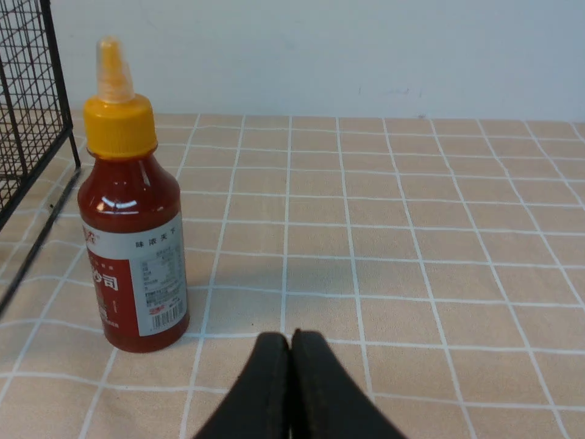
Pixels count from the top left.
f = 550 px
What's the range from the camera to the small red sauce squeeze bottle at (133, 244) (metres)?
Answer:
approx. 0.257 metres
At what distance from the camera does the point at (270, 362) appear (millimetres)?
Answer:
approx. 100 millimetres
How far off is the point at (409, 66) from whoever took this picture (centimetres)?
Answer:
approx. 55.5 centimetres
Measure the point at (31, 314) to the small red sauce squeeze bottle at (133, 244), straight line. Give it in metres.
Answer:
approx. 0.111 metres
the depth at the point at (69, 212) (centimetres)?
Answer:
approx. 40.9 centimetres
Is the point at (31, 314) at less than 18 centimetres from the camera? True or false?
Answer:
false
